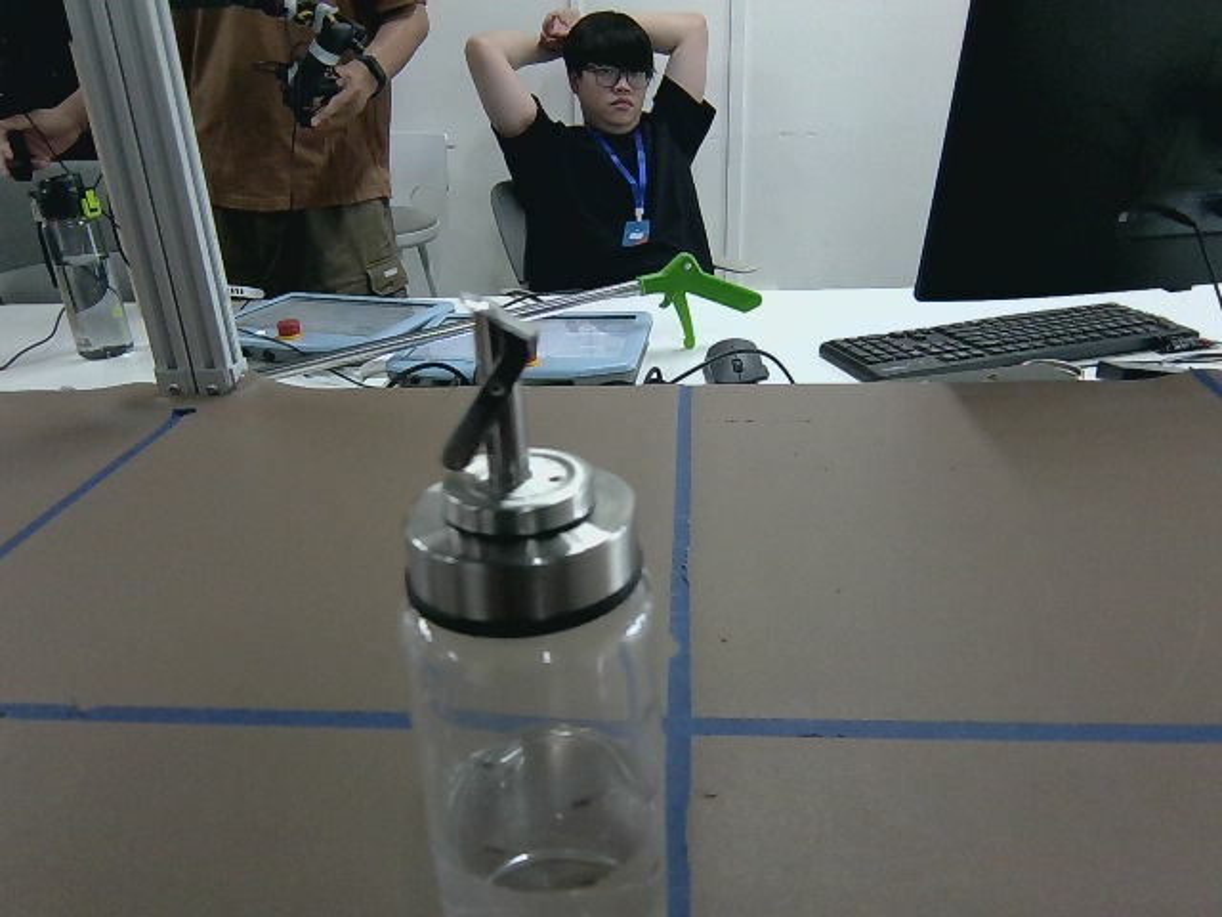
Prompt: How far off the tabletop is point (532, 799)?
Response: 4.4 in.

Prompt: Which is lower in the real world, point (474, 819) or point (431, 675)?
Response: Point (474, 819).

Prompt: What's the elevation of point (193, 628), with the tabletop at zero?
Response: 0.0 in.

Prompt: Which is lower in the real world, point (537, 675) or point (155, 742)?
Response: Point (155, 742).

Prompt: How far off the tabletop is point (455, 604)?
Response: 6.3 in.

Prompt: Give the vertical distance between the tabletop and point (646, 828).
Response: 3.6 in.

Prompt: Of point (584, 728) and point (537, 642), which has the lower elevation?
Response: Point (584, 728).

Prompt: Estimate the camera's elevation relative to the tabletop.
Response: 10.3 in.

